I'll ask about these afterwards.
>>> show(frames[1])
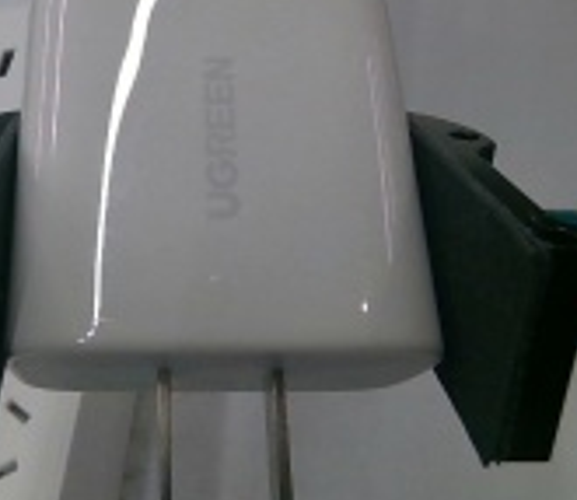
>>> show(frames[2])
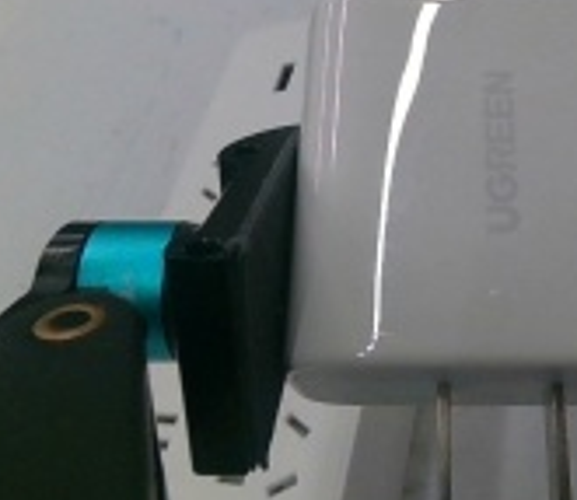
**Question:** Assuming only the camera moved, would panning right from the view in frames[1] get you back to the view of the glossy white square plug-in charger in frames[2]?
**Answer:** no

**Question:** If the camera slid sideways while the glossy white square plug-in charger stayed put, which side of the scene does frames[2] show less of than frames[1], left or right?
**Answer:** right

